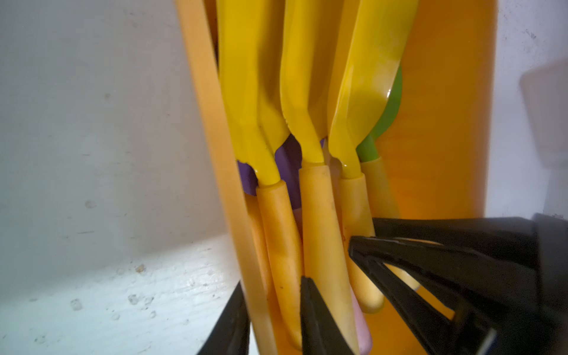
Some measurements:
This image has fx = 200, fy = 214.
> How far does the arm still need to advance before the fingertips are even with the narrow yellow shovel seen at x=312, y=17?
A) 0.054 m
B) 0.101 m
A
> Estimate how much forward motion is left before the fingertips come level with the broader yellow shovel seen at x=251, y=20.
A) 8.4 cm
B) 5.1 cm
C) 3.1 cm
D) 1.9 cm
B
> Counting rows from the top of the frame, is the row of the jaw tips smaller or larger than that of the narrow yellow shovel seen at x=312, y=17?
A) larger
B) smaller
A
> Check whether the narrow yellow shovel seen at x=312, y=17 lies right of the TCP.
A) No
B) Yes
B
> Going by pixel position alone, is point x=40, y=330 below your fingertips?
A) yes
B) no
A
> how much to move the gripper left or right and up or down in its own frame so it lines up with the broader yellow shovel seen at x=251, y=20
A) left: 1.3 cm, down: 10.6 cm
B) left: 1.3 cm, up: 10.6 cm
B
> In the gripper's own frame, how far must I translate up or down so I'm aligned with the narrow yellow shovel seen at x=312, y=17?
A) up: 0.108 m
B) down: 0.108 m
A
